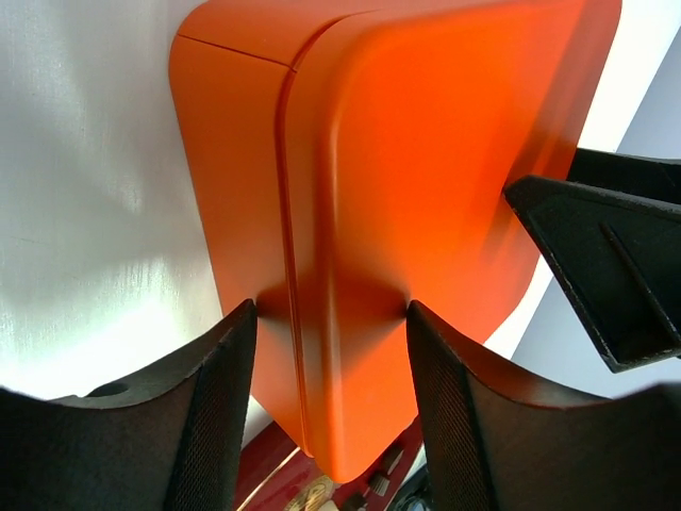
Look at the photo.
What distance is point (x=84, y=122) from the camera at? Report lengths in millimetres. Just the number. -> 112
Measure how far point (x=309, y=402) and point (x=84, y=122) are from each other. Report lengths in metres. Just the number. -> 0.109
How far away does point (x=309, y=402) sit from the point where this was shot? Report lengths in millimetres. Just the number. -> 144
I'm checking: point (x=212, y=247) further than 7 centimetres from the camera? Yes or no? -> yes
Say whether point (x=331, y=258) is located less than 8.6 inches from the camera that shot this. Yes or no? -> yes
